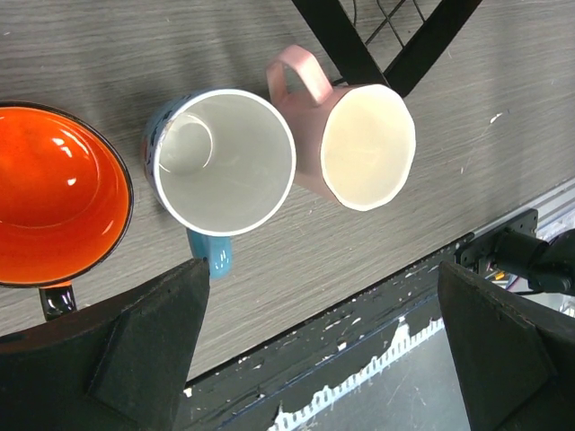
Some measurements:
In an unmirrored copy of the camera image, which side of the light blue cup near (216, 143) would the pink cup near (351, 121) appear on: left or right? right
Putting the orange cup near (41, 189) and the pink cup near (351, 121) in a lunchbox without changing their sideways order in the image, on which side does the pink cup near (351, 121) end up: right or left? right
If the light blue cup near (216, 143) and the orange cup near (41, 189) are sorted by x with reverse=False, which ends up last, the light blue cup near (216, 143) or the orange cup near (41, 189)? the light blue cup
